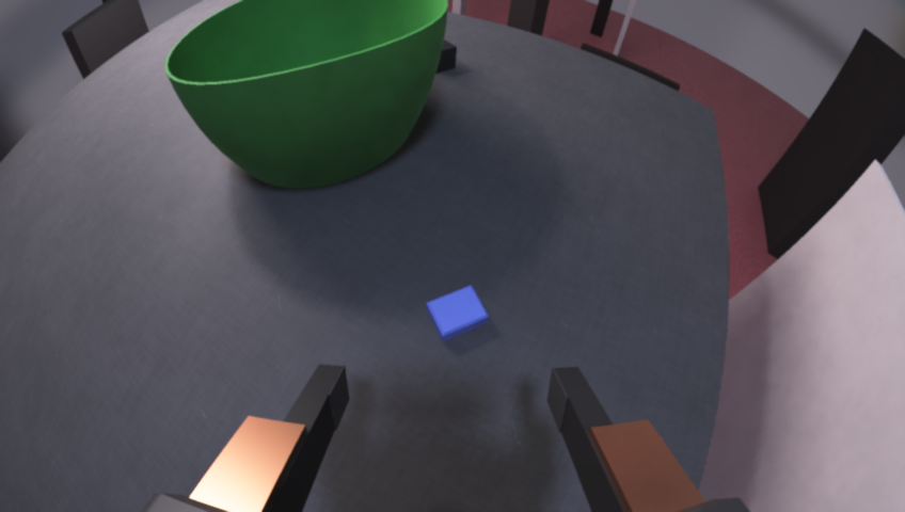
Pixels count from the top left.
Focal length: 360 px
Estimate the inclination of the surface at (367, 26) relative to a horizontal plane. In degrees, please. 78
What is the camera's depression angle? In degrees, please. 57
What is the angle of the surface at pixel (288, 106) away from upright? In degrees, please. 5
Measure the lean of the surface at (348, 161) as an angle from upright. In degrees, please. 20
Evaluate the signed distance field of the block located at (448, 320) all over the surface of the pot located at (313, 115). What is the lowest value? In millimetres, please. 121
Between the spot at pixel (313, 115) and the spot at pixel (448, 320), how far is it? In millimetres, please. 149
